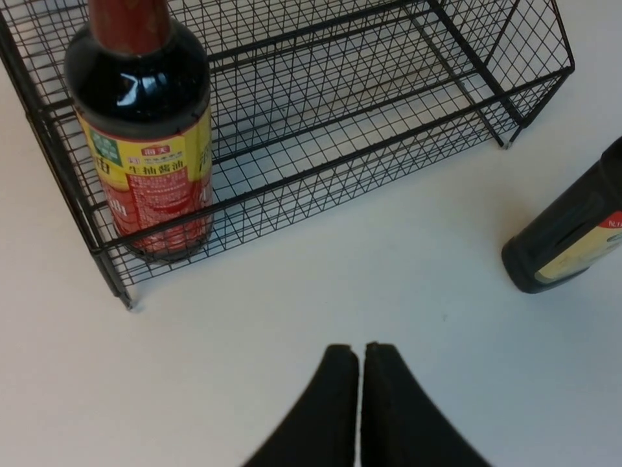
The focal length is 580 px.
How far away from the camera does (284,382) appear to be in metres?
0.423

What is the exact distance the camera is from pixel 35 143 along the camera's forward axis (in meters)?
0.479

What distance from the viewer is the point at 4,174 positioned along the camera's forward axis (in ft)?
1.521

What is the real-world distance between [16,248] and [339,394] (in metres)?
0.410

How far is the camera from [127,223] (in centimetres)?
35.5

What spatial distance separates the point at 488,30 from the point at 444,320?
0.318m

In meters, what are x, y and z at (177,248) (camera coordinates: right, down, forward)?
(-0.086, 0.009, 0.385)

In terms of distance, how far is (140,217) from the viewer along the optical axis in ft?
1.123

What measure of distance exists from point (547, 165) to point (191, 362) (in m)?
0.372

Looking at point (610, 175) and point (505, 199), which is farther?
point (505, 199)

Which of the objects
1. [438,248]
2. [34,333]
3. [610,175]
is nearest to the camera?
[610,175]

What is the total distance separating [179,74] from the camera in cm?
26.2

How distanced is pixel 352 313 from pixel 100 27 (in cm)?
28.3

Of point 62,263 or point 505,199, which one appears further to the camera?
point 505,199

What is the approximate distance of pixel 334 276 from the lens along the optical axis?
46.5 centimetres

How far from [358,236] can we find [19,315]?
0.836ft

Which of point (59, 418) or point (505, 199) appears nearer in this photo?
point (59, 418)

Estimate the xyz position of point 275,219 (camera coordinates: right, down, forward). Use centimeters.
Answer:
(-2.9, -1.1, 47.9)

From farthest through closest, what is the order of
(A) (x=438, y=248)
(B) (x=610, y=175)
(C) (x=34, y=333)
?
(A) (x=438, y=248) > (C) (x=34, y=333) > (B) (x=610, y=175)

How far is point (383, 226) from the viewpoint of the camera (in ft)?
1.620

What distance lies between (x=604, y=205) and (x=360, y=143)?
22.6cm

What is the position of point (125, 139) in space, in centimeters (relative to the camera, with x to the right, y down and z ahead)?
(-8.3, -4.3, 27.2)

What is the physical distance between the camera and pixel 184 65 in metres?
0.263
